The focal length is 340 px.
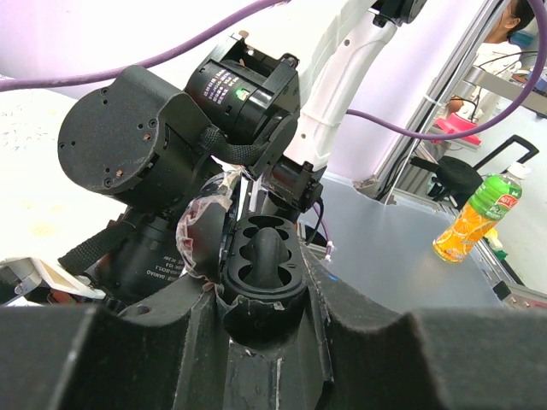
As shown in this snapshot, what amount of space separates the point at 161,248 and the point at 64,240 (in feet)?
0.859

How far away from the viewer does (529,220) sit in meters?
1.996

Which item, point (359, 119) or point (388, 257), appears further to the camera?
point (359, 119)

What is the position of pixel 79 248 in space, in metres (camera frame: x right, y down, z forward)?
(-0.115, 0.025, 0.205)

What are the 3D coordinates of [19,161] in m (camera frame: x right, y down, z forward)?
(-0.368, -0.069, 0.492)

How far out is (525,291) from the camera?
634 millimetres

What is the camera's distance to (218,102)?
0.228 meters

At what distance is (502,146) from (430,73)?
1.434 metres

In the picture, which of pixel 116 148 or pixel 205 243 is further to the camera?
pixel 116 148

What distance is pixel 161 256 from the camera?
21.9 cm

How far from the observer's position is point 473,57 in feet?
2.043

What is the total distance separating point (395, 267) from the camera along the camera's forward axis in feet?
1.961

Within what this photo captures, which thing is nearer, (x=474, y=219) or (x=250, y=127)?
(x=250, y=127)

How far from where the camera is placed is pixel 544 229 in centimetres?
188.8

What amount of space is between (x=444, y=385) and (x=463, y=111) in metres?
1.548

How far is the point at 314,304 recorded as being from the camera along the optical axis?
3.26 inches

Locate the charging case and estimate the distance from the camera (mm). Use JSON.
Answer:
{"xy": [260, 256], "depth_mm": 104}
